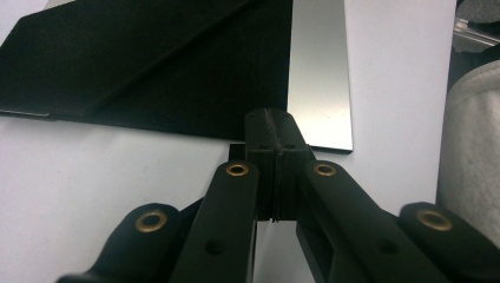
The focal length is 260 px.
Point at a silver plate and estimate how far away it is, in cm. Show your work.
Location: (318, 76)
Endpoints: (289, 78), (348, 74)
Span in pixels = sqrt((348 - 289)**2 + (78 - 74)**2) = 59 px
Real span ~ 3.1 cm
Depth = focal length * real span / span in pixels = 260 * 3.1 / 59 = 13.7 cm
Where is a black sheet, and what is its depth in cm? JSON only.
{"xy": [177, 71], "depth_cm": 10.8}
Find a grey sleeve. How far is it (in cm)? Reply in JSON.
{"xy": [471, 153], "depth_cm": 16.2}
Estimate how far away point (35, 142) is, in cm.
10.8
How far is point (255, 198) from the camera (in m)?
0.063
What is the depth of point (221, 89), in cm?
10.8
